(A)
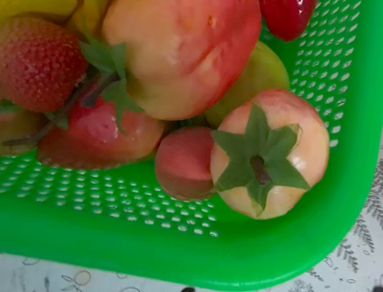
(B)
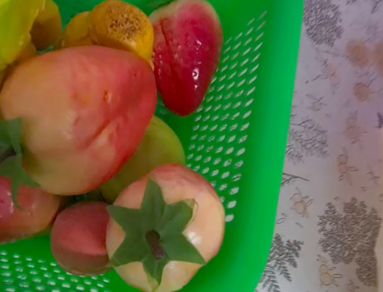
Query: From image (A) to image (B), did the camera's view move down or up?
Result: up
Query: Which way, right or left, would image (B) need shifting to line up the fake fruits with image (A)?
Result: right
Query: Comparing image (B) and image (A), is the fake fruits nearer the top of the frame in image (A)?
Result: yes
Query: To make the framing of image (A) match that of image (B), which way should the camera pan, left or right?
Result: right
